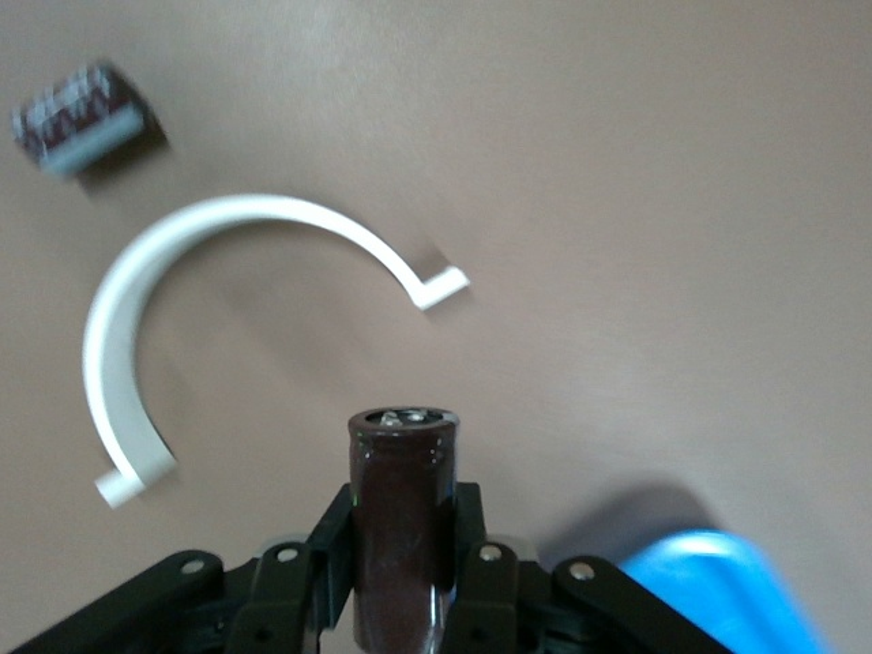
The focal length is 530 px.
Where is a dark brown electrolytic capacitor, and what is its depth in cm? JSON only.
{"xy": [403, 483], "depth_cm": 12.5}
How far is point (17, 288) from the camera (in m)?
0.251
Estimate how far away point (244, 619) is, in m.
0.089
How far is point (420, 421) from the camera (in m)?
0.134
